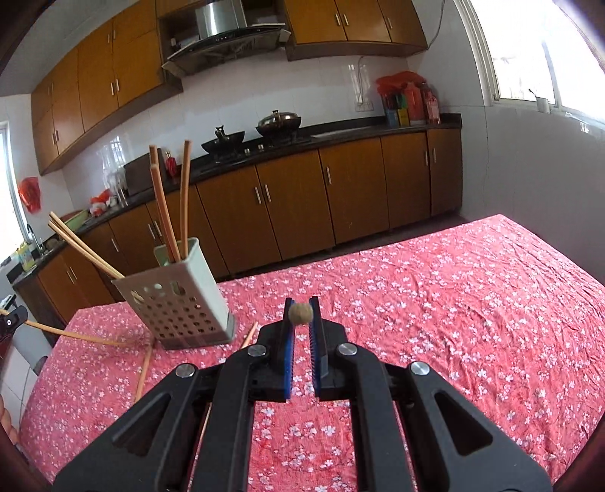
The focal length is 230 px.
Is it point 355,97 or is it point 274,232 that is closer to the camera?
point 274,232

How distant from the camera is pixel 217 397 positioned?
0.051 m

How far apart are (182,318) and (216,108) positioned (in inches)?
70.35

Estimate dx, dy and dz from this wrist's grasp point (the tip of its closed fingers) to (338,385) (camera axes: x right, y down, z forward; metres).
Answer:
(0.010, 0.007, -0.067)

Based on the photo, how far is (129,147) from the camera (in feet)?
4.858

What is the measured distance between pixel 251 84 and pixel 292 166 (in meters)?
0.891

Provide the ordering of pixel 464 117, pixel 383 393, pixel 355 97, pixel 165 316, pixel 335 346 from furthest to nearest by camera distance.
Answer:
pixel 355 97 > pixel 464 117 > pixel 165 316 > pixel 335 346 > pixel 383 393

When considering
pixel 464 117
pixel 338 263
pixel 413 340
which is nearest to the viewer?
pixel 413 340

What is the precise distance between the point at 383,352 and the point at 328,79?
1.978 meters

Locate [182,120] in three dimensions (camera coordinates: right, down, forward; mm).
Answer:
(-963, -1003, 1499)

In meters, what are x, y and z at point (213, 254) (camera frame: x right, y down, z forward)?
(-0.581, 0.054, 1.463)

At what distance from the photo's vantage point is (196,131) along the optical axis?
1563 mm

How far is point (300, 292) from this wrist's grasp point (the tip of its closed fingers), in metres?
0.241

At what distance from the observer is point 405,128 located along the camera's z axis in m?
1.276

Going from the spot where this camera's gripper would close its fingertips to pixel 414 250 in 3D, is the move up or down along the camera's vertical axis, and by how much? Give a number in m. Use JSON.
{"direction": "up", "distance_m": 0.028}

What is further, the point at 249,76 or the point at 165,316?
the point at 249,76

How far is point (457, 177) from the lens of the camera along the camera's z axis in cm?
147.5

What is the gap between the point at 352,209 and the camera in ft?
4.853

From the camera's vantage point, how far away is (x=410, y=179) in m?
1.435

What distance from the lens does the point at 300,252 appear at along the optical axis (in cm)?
156.7

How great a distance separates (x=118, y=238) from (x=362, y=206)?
67.31 inches

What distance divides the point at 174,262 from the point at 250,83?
1.809m

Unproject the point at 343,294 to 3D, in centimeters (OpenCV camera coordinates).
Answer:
(6.2, 7.3, 34.3)

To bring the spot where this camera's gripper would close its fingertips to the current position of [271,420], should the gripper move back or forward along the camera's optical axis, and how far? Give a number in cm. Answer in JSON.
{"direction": "forward", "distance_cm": 5.9}

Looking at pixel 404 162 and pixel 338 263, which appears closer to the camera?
pixel 338 263

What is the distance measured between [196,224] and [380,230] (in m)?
1.234

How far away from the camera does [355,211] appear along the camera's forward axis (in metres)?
1.488
